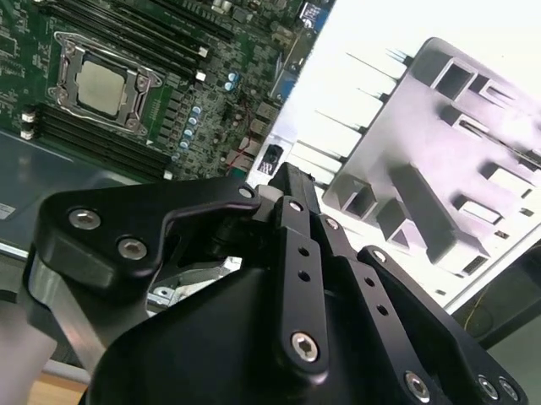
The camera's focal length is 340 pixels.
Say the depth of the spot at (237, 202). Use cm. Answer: Maybe 10.9 cm.
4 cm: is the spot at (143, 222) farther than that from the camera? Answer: yes
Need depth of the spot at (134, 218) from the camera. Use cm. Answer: The depth is 8.1 cm.
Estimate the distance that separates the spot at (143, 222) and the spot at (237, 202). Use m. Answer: Just about 0.035 m.
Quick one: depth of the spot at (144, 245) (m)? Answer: Estimated at 0.075 m.
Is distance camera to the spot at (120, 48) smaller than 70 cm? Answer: yes
